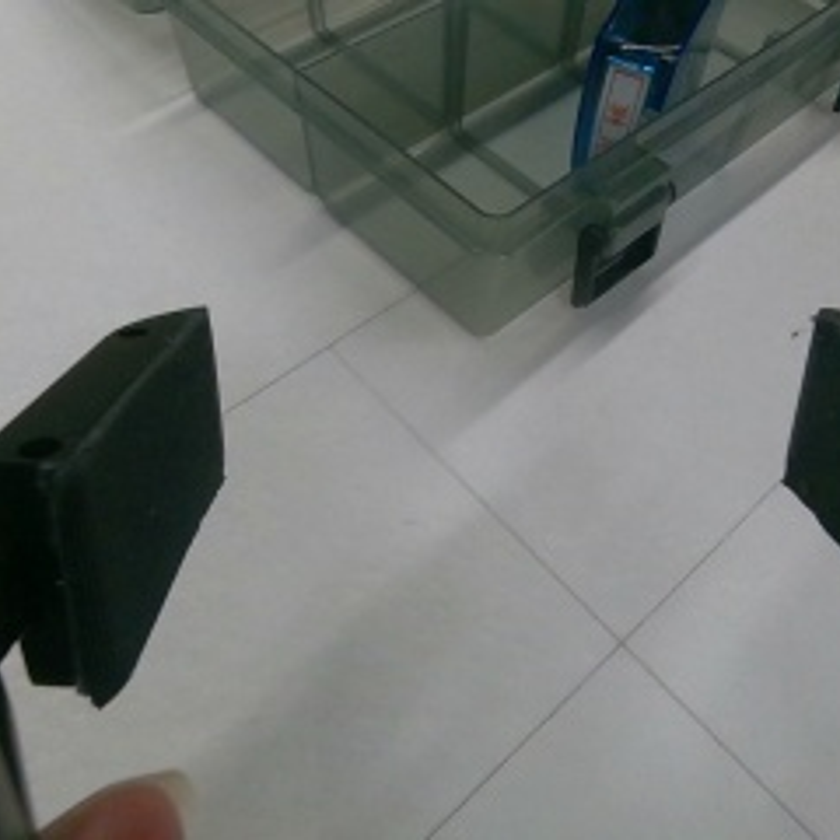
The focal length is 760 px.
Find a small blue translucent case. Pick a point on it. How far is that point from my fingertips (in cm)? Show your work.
Where the fingertips would meet: pixel (492, 387), depth ≈ 10.8 cm
Small blue translucent case: pixel (645, 64), depth ≈ 17.5 cm
Forward = object depth - fingertip depth = 17.5 - 10.8 = 6.7 cm
Right of the fingertips ≈ 3.8 cm
Down from the fingertips ≈ -7.8 cm
Total distance = √(forward² + right² + down²) = √(6.7² + 3.8² + (-7.8)²) = 11.0 cm
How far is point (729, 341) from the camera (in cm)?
18.6
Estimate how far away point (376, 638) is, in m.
0.14
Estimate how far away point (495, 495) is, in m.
0.16
